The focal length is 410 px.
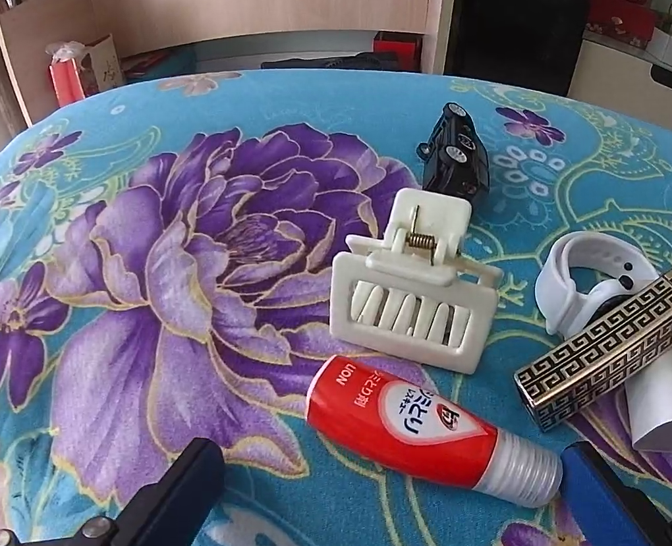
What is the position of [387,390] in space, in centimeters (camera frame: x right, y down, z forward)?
(1.4, 3.2, 10.6)

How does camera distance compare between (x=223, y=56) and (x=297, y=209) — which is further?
(x=223, y=56)

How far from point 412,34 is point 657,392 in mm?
1360

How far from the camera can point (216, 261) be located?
16.6cm

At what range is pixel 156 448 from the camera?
0.113 metres

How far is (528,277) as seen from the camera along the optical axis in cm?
15.5

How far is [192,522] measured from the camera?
0.083 m

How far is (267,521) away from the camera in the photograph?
3.84 inches

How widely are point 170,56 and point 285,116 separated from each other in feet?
4.489

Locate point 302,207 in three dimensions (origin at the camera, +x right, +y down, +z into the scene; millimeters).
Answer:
(-16, -31, 188)

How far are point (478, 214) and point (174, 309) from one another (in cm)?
14.0

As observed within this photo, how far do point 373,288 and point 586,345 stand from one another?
70 mm

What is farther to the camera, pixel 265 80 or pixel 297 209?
pixel 265 80

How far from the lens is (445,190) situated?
6.29 inches

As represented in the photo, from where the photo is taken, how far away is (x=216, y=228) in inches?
7.12

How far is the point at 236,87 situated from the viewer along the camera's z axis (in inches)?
11.55

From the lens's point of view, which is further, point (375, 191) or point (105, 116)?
point (105, 116)

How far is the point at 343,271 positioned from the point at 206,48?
1.662 meters

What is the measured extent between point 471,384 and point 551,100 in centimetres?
25.2

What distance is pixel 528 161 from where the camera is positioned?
0.681 feet

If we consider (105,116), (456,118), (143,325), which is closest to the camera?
(143,325)

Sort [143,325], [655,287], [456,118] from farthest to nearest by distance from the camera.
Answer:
[456,118]
[143,325]
[655,287]

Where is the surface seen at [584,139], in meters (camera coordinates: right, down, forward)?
(0.164, -0.097, 0.227)
